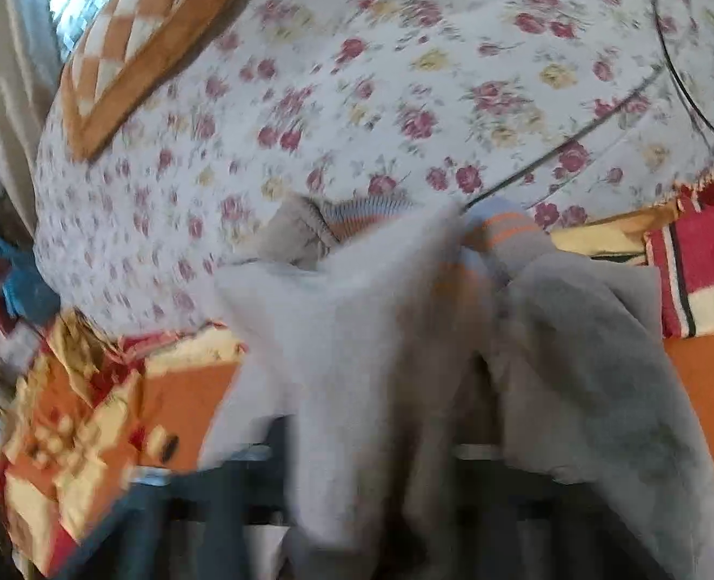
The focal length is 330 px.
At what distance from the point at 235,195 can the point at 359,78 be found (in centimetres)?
16.5

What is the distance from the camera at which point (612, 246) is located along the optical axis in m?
0.185

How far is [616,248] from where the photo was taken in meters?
0.182

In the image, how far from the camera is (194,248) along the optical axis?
0.350 m

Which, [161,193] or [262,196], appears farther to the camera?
[161,193]

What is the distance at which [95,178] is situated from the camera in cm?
39.9

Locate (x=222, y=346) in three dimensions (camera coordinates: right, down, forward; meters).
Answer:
(-0.149, 0.062, 0.344)

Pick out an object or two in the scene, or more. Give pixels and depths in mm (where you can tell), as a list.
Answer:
- orange checkered cushion (135, 47)
- floral sheet (461, 68): 208 mm
- thin cable (682, 91)

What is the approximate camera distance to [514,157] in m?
0.209

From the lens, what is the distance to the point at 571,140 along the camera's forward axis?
7.48 inches

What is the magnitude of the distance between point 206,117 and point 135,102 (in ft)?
0.411

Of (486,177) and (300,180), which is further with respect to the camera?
(300,180)

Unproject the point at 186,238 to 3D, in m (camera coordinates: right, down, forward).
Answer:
(-0.201, -0.063, 0.351)

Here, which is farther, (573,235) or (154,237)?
(154,237)

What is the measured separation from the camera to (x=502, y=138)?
20.9 centimetres

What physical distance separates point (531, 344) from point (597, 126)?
186 mm

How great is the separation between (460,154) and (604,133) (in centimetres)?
11.8

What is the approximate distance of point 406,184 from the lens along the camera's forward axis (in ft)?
0.807
